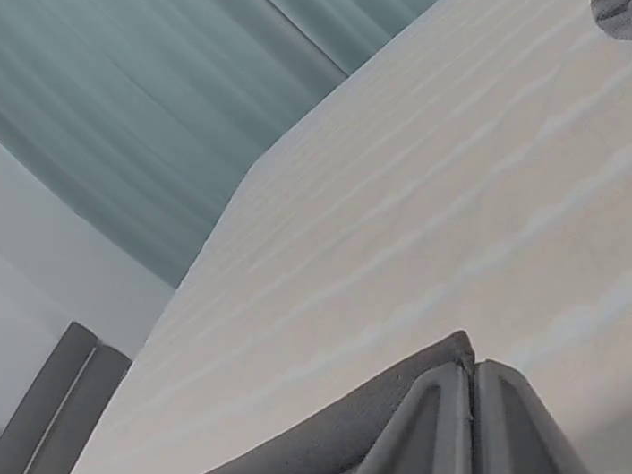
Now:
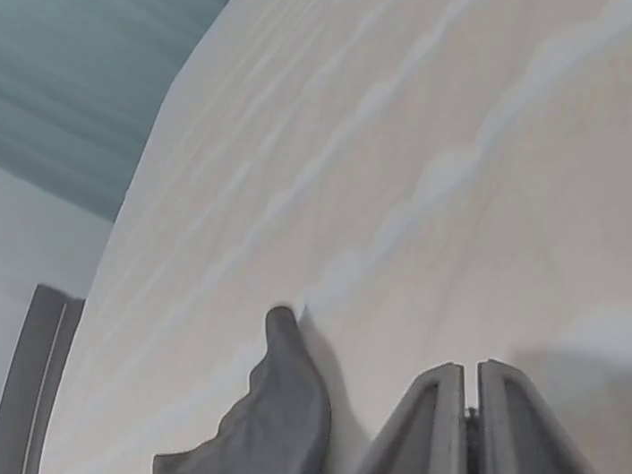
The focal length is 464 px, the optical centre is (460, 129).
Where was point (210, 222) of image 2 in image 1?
[325, 380]
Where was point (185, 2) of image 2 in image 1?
[283, 90]
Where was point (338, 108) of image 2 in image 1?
[518, 318]
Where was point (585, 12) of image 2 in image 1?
out of view
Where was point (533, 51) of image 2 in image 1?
out of view
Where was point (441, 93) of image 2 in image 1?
out of view
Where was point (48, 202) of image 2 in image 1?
[104, 246]
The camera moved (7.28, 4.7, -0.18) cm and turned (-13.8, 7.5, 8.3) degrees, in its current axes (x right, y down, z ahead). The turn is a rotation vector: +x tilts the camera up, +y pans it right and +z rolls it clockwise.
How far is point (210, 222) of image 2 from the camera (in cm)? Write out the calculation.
In image 1: (325, 380)
Lens distortion: too large to triangulate
Depth ≈ 31.9 cm
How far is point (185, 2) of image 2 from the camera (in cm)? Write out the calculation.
In image 1: (283, 90)
Lens distortion: too large to triangulate
Depth ≈ 147.9 cm
